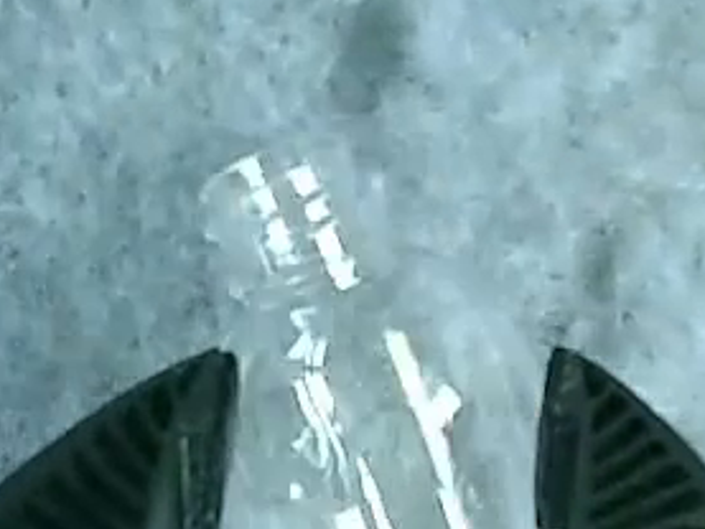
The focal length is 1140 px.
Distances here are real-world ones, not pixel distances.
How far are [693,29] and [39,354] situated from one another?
0.093m

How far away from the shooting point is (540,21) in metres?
0.140

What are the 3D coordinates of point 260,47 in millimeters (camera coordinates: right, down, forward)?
(-11, -26, 138)

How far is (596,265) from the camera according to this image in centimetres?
15.2

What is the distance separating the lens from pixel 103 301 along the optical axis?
148 millimetres

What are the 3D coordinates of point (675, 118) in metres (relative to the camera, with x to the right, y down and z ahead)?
(0.041, -0.019, 0.146)

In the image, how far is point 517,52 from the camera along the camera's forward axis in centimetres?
14.1

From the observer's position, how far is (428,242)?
0.149m

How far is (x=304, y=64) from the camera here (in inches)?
5.47

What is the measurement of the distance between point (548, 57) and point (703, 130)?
0.075 ft

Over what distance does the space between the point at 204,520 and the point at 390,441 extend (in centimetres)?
4.7

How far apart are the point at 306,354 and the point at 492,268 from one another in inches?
1.07

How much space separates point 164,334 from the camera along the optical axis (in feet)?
0.494

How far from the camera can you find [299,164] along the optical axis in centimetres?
14.3

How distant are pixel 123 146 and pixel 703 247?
77 mm

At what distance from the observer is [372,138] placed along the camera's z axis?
14.3 centimetres

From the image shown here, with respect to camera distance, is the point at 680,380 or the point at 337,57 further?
the point at 680,380

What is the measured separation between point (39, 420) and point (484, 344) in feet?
0.197

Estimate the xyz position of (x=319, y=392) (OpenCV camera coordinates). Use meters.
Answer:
(-0.004, 0.017, 0.156)
